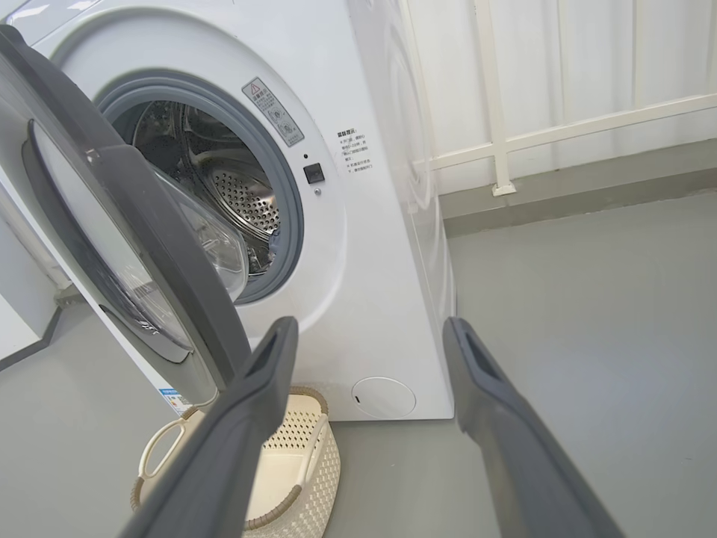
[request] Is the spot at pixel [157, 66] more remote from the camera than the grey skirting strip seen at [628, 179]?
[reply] no
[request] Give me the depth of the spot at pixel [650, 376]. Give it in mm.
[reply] Roughly 557 millimeters from the viewpoint.
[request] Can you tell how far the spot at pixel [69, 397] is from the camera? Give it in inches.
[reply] I'd estimate 40.9 inches.
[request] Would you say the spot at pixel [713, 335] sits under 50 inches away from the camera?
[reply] yes
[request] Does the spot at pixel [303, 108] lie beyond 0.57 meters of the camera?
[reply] no
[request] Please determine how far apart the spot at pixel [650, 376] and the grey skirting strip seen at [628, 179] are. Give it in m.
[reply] Roughly 0.728 meters.
